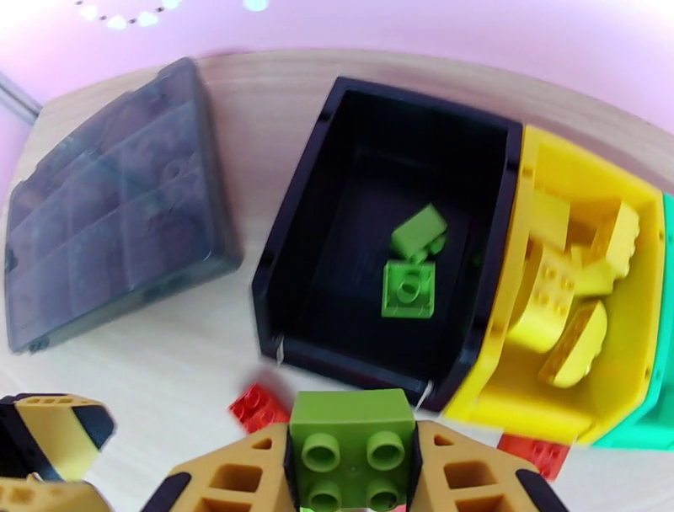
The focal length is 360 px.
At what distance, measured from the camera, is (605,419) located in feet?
0.527

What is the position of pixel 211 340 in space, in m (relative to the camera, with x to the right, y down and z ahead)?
(-0.105, 0.059, 0.255)

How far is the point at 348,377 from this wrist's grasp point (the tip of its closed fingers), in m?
0.116

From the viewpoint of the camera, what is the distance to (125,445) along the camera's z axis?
244mm

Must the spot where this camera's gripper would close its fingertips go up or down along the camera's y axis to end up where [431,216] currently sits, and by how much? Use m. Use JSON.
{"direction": "up", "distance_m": 0.080}

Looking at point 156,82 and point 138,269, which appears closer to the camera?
point 138,269

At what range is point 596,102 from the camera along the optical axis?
0.857 ft

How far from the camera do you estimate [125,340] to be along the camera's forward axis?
0.866 ft

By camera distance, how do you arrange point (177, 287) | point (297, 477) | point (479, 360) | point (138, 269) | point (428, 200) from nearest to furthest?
point (297, 477) < point (479, 360) < point (138, 269) < point (177, 287) < point (428, 200)

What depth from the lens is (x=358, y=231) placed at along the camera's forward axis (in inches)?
10.10

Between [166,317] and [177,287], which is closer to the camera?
[177,287]

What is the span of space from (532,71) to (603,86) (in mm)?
83

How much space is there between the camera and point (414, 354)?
234 mm

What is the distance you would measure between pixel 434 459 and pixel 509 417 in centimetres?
14.7

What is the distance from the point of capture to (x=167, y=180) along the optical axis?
221 millimetres

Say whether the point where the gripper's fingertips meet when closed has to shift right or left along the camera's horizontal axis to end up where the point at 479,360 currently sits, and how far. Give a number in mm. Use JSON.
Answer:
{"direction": "right", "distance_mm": 62}

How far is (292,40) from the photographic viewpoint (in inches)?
11.57

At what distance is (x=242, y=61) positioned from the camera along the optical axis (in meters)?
0.310

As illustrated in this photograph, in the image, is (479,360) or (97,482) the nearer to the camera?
(479,360)

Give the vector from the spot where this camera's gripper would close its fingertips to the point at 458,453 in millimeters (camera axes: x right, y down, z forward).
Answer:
(23, -5, -20)

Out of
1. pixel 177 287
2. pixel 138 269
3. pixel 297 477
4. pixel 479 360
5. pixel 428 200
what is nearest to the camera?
pixel 297 477

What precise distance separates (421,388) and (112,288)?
219 millimetres

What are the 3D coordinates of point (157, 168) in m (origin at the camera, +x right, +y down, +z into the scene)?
(-0.139, -0.070, 0.225)

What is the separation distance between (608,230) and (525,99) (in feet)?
0.511

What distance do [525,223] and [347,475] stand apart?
149mm

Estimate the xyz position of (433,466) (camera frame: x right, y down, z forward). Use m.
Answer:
(0.019, 0.044, 0.065)

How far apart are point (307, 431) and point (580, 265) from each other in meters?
0.209
